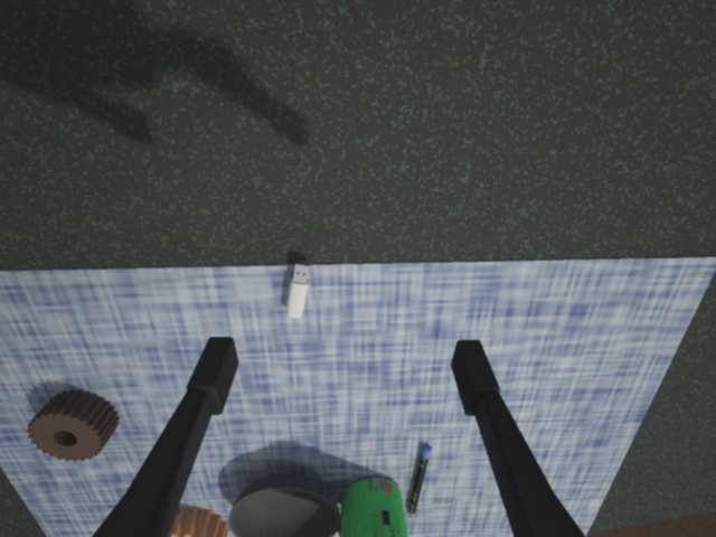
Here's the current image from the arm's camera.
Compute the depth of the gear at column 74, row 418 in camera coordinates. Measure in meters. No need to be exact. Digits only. 0.23
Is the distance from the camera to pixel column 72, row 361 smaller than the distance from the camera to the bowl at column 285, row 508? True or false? True
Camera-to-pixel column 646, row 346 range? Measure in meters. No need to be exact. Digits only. 0.26
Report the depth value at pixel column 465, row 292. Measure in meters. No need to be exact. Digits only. 0.23
